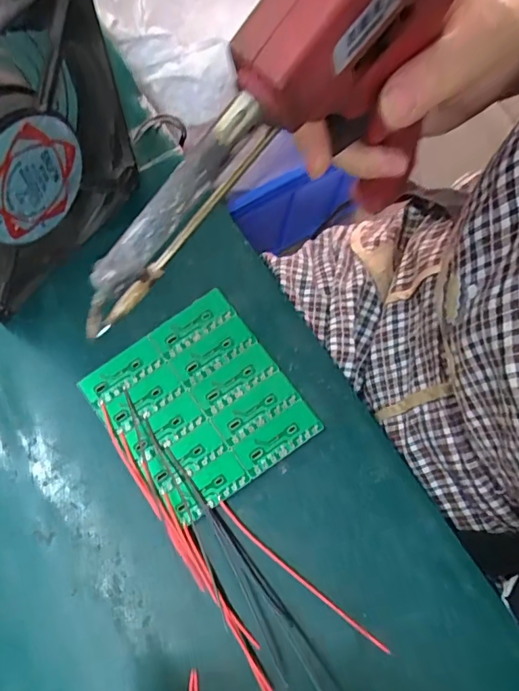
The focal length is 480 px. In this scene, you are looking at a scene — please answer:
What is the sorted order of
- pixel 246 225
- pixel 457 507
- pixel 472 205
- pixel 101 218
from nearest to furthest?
1. pixel 472 205
2. pixel 101 218
3. pixel 457 507
4. pixel 246 225

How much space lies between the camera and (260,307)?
290 mm

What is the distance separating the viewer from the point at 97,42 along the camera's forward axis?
0.229 meters

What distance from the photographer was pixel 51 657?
207 millimetres

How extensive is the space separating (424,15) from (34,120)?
154mm

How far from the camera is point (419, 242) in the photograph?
1.327 ft

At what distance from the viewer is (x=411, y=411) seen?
0.352 meters

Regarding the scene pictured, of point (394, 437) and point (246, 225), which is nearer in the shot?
point (394, 437)

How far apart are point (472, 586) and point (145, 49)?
777 mm

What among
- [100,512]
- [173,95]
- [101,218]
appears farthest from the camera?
[173,95]

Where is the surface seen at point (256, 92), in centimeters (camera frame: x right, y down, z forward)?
(-0.4, -7.6, 17.7)

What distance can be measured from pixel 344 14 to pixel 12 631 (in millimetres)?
289

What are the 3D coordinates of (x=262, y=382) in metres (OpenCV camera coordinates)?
(-0.001, 0.026, 0.264)

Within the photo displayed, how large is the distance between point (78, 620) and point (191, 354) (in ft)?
0.510

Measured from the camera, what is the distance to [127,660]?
0.212 meters

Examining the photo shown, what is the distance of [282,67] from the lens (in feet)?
0.558

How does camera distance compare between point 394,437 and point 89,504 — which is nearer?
point 89,504

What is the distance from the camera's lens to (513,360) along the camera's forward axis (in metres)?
0.221

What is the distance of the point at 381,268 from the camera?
413 mm

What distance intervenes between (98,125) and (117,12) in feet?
1.965

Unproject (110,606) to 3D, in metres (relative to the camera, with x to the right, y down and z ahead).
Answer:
(-0.079, 0.140, 0.220)

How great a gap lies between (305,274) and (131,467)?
0.239 m
